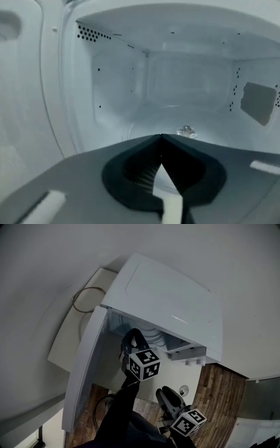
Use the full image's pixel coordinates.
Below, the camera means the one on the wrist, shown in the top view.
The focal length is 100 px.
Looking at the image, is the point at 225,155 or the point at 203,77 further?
the point at 203,77

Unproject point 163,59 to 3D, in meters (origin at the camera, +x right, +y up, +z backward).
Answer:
(0.063, 0.149, -0.257)

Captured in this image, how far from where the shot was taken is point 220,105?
25.8 centimetres

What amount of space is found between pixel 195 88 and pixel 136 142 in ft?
0.841

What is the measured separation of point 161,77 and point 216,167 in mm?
271

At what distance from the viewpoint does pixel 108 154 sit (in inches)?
3.13

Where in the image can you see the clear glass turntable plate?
(179, 133)

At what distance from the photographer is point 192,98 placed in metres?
0.279

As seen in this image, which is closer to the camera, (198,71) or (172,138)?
(172,138)

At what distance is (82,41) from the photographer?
0.090 metres

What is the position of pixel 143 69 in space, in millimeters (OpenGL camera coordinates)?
(8, 118, -270)

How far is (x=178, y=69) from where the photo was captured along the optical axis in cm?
25.9

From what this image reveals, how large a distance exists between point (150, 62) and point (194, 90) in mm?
157

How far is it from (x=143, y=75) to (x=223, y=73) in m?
0.245

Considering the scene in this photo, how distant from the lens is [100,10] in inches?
2.36

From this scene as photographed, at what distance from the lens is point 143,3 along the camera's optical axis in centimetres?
4.7

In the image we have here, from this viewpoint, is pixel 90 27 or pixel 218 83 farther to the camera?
pixel 218 83

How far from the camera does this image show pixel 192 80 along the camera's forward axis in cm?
26.0
